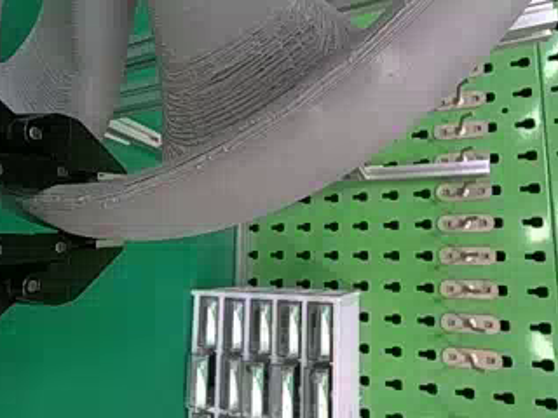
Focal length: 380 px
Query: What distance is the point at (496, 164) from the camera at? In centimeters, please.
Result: 55.4 cm
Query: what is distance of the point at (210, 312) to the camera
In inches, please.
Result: 20.6 in
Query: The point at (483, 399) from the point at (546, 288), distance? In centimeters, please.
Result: 18.0 cm
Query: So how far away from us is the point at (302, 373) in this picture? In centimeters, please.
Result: 47.5 cm
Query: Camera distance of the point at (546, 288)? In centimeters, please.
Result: 51.6 cm
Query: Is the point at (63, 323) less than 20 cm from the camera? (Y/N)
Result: N
